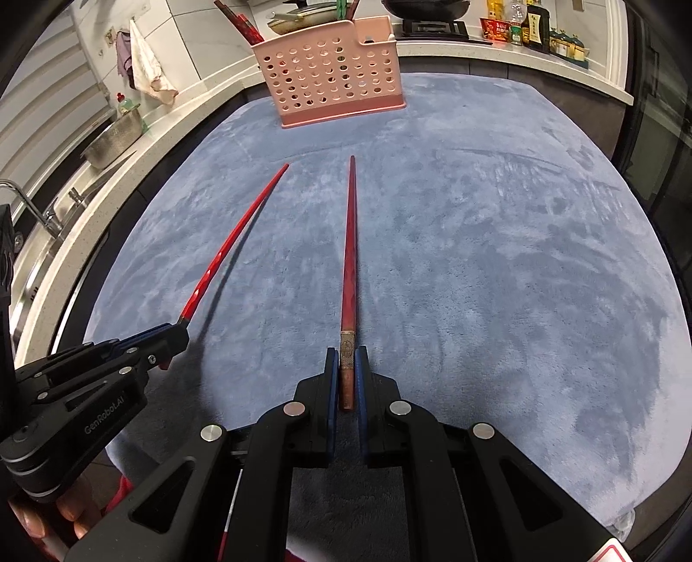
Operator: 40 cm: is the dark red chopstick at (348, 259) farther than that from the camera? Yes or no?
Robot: No.
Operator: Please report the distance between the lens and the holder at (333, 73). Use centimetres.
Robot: 26.4 cm.
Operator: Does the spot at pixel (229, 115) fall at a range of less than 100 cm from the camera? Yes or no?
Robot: Yes.
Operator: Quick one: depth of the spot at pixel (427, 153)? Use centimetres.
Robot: Depth: 23.6 cm.
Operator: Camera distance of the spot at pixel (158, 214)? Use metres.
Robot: Estimated at 0.309 m.
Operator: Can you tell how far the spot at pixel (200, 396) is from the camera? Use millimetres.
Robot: Depth: 156 mm.
